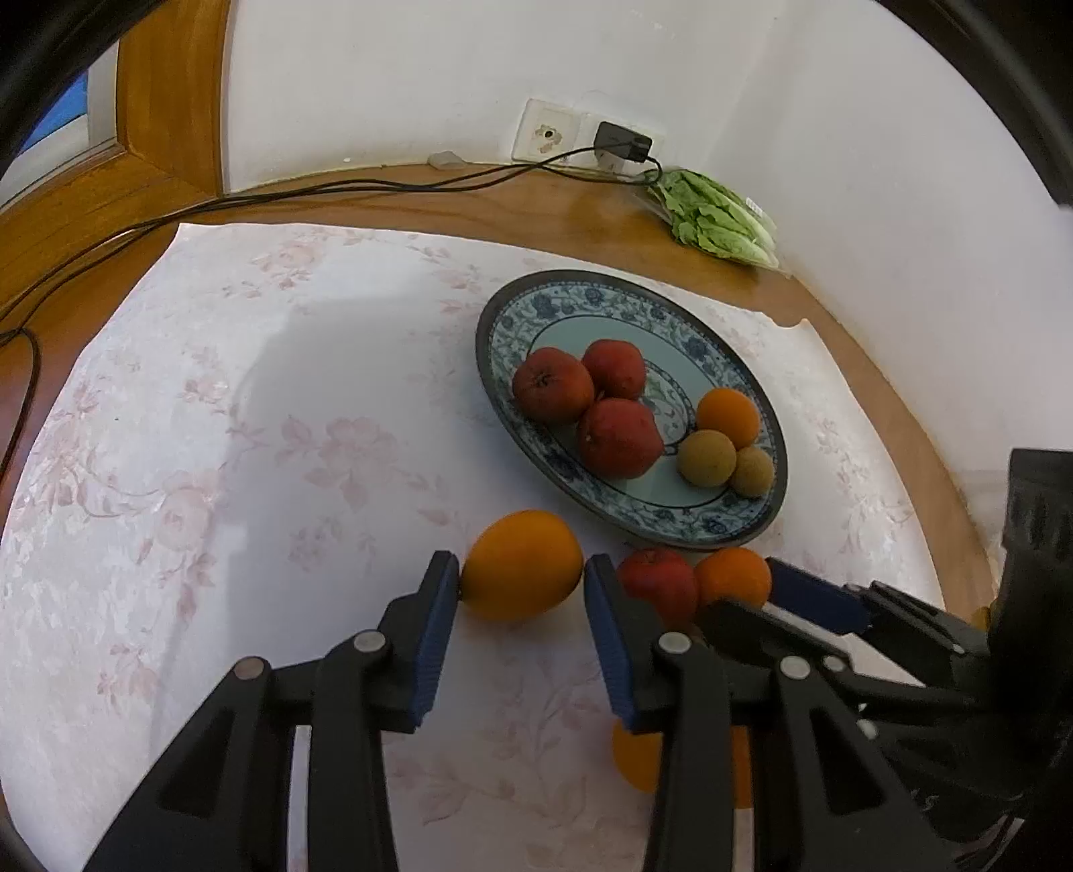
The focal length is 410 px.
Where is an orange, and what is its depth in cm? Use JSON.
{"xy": [527, 561], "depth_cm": 10.9}
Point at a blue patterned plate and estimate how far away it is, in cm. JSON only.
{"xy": [568, 310], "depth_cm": 21.8}
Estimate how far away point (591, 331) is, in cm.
21.6
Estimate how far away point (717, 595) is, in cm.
12.3
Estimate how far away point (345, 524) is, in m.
0.128
